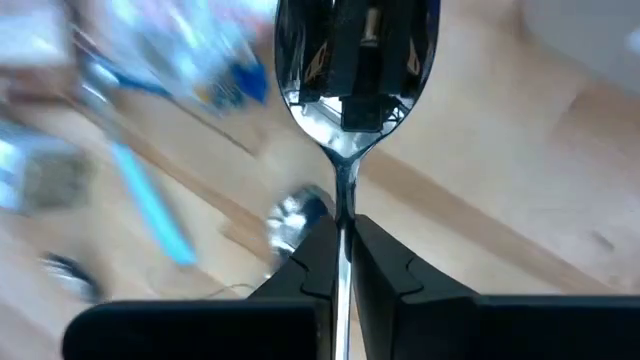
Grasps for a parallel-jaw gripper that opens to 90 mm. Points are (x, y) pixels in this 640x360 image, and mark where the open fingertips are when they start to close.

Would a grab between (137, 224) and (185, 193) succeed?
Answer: Yes

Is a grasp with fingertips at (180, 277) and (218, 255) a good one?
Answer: No

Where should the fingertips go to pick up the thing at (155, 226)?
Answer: [[141, 214], [177, 193]]

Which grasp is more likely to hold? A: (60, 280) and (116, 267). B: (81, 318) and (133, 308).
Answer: A

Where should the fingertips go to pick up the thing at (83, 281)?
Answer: [[67, 289], [107, 257]]

